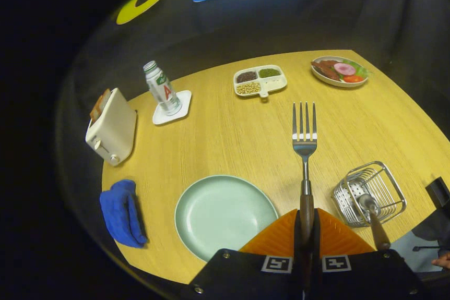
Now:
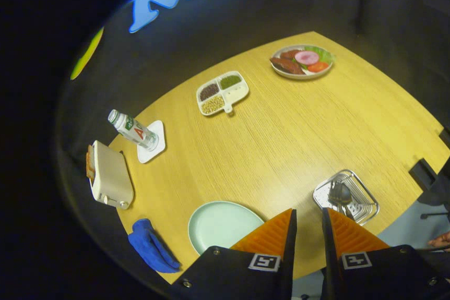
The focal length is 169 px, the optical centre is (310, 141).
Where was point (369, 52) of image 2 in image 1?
[400, 78]
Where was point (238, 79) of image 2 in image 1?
[277, 72]
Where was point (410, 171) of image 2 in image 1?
[427, 187]
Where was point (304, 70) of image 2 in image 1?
[340, 79]
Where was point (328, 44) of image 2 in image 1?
[364, 63]
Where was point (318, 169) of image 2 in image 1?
[341, 168]
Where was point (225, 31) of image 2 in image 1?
[277, 27]
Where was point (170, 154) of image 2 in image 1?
[189, 122]
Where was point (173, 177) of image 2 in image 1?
[183, 145]
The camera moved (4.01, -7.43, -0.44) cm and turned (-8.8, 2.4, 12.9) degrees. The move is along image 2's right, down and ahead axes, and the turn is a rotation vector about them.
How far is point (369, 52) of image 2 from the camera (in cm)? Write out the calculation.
Same point in image 1: (400, 78)
Lens distortion: too large to triangulate
Estimated depth ≈ 64.9 cm
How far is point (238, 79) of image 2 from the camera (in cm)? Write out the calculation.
Same point in image 1: (277, 72)
Lens distortion: too large to triangulate
Estimated depth ≈ 47.0 cm
